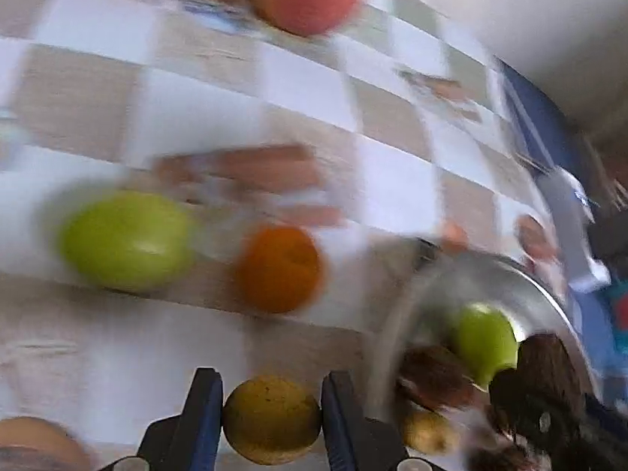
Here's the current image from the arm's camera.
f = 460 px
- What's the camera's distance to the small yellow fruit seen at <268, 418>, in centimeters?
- 11 centimeters
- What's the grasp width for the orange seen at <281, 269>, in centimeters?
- 3 centimeters
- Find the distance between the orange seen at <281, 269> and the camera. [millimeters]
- 190 millimeters
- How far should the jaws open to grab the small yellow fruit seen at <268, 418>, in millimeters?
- 24 millimeters
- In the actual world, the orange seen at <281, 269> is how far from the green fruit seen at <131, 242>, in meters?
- 0.06 meters
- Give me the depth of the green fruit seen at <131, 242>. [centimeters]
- 16 centimeters
